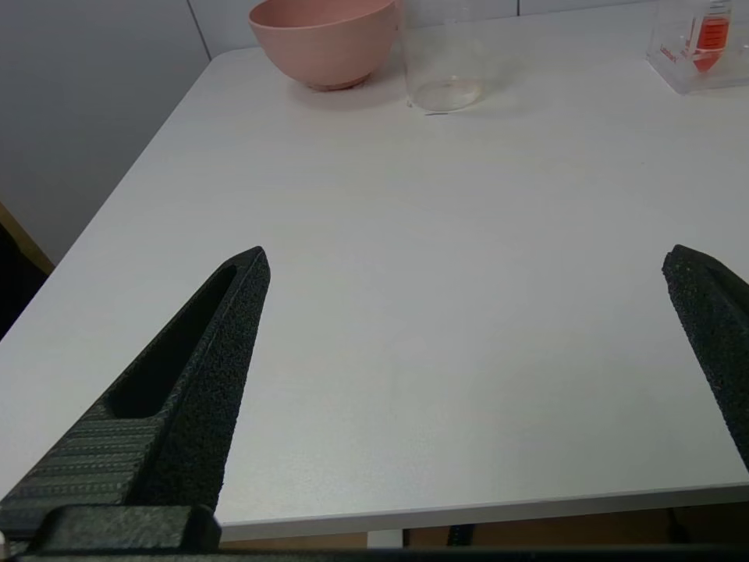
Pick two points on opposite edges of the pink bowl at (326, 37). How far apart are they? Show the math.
Real size ≈ 12.4 cm
Edges: (260, 45), (391, 45)
Apparent size = 391 - 260 = 131 px
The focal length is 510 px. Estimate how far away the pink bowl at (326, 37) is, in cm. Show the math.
Distance = focal length · real size / apparent size = 510 · 12.4 / 131 = 48.3 cm
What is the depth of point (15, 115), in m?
0.703
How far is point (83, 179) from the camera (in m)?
0.783
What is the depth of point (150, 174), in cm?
43.2
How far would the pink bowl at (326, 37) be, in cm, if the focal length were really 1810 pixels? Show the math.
Distance = focal length · real size / apparent size = 1810 · 12.4 / 131 = 171.3 cm
